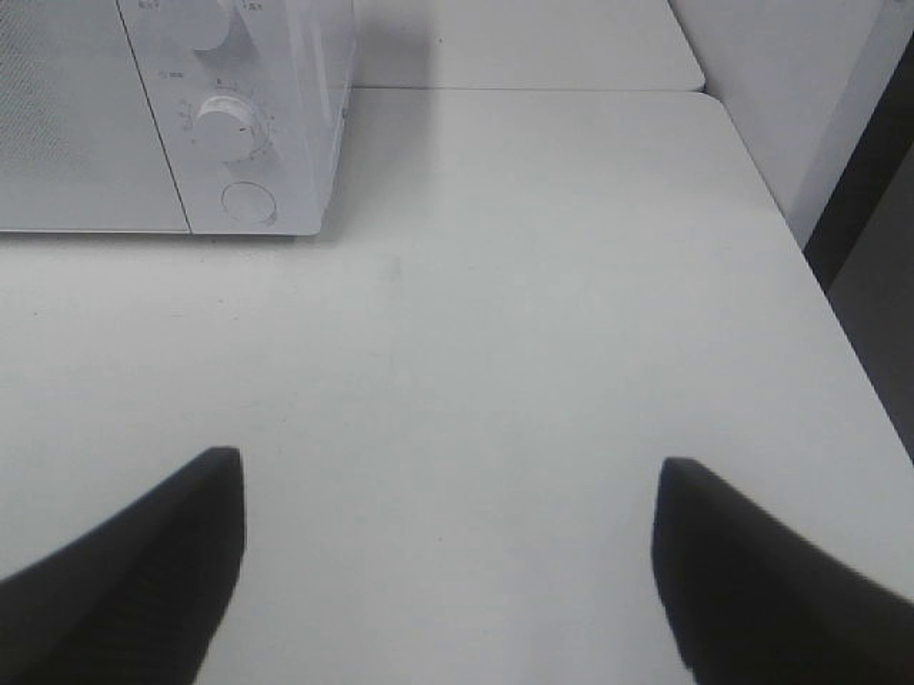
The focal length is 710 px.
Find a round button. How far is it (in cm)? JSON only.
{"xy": [249, 203], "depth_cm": 48.8}
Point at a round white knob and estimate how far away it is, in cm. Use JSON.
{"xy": [230, 132], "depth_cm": 43.1}
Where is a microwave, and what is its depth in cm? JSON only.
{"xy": [157, 114], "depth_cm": 44.0}
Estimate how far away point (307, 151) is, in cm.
46.2
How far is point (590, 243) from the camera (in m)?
0.530
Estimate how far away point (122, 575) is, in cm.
7.9
